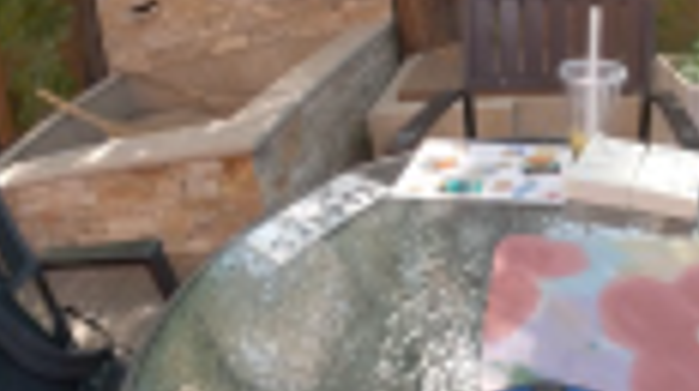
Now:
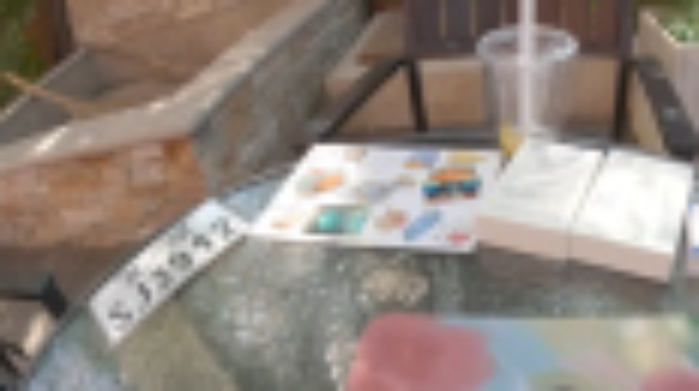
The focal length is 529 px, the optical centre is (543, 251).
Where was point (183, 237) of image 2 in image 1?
[330, 196]
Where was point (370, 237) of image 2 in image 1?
[489, 195]
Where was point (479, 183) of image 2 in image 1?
[559, 166]
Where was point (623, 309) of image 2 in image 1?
[667, 235]
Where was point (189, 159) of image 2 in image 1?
[248, 175]
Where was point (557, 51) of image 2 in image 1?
[612, 76]
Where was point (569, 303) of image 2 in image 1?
[632, 231]
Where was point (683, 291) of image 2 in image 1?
out of view
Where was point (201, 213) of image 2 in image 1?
[342, 182]
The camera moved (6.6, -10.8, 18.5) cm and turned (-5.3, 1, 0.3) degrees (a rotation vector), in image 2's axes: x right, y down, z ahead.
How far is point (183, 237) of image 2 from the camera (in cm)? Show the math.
Match in image 1: (330, 196)
Lens distortion: too large to triangulate
Estimated depth ≈ 41.4 cm
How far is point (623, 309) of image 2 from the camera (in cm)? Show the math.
Match in image 1: (667, 235)
Lens distortion: small
Without the rotation = (667, 235) rotated by (5.3, -1, -0.3) degrees = (658, 185)
Parallax in y = 185 - 309 = -124 px
Pixels from centre = 185 - 251 = -66 px
Depth = (focal length · move down - pixels from centre · move ahead) / parallax = (529 · (-10.8) - (-66) · 18.5) / (-124) = (-5713.2 - (-1221)) / (-124) = -4492.2 / (-124) = 36.2 cm
